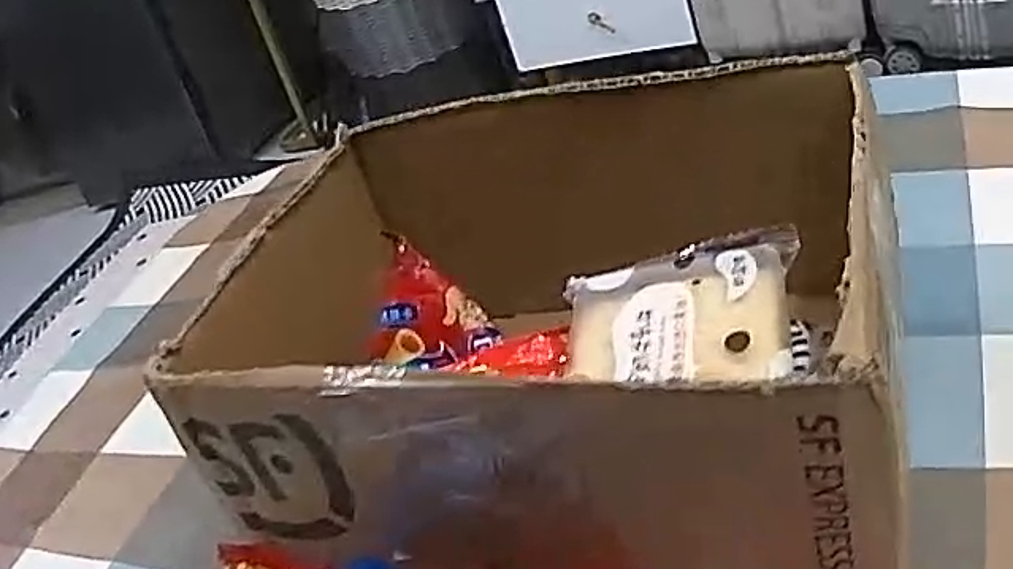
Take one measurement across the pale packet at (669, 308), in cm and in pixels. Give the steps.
True size ≈ 6.1 cm
Edge pixels: (569, 308), (785, 308)
Size in the image = 785 - 569 = 216 px
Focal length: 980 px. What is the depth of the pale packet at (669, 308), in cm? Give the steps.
Depth = focal length × true size / size in the image = 980 × 6.1 / 216 = 27.7 cm
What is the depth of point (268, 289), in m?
0.313
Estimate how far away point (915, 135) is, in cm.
44.9
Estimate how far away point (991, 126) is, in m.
0.438
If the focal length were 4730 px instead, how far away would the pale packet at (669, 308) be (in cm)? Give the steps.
Depth = focal length × true size / size in the image = 4730 × 6.1 / 216 = 133.6 cm
